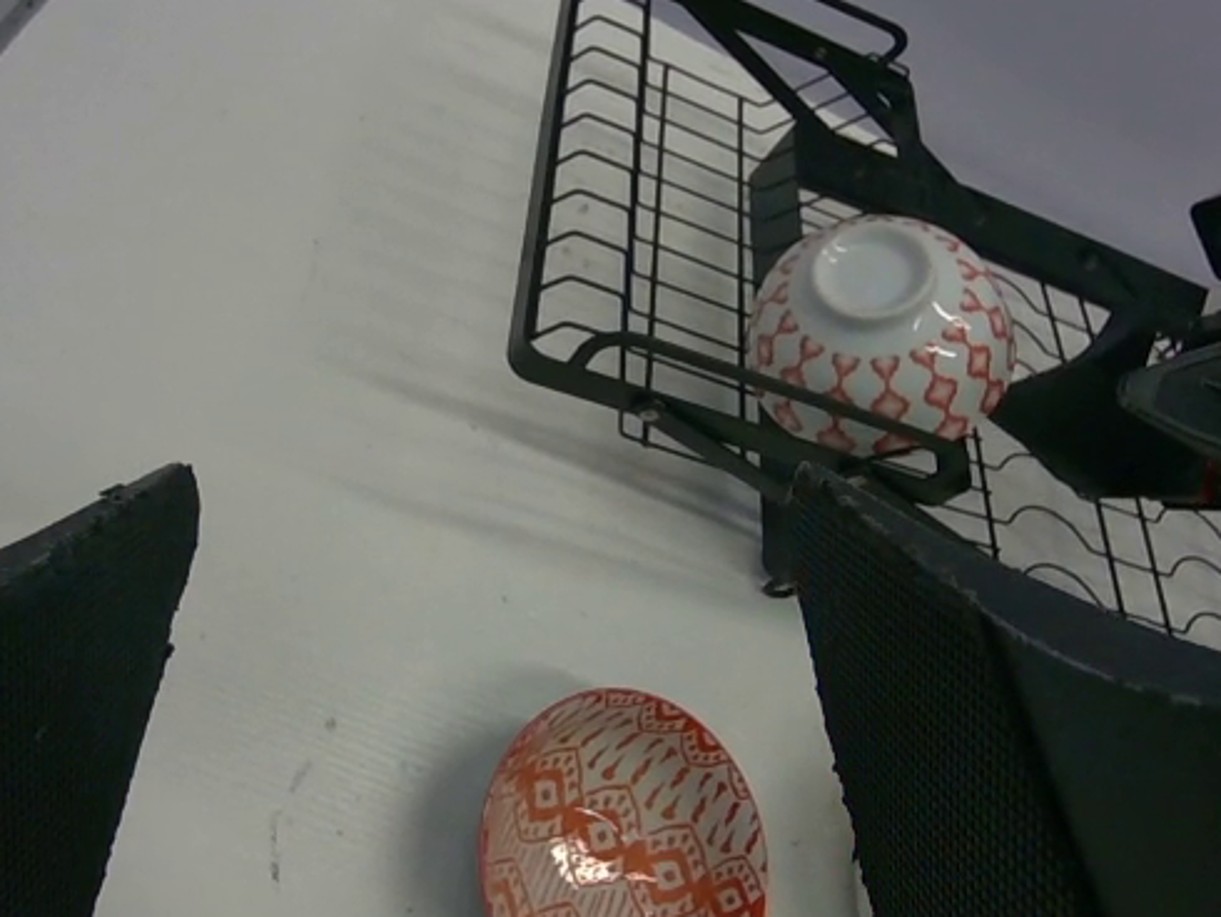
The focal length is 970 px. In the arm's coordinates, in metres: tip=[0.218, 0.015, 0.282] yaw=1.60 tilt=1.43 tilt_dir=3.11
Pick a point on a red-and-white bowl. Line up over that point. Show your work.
Red-and-white bowl: at (621, 828)
Spot straight below the gripper: (236, 804)
Offset right in the image ≈ 0.139 m
Offset up in the image ≈ -0.008 m
Image right, in the arm's axes = (cos(yaw), sin(yaw)) = (cos(1.60), sin(1.60)) = (-0.029, 1.000)
Image up, in the arm's axes = (-sin(yaw), cos(yaw)) = (-1.000, -0.029)
Move = offset right × image right + offset up × image up = 0.139 × (-0.029, 1.000) + (-0.008) × (-1.000, -0.029) = (0.004, 0.139) m
Target = tip + move = (0.218, 0.015) + (0.004, 0.139) = (0.222, 0.154) m
Length of the move = √(0.004² + 0.139²) = 0.139 m
Lined up before moving (within 0.02 m)? 0.139 ≥ 0.02, so no
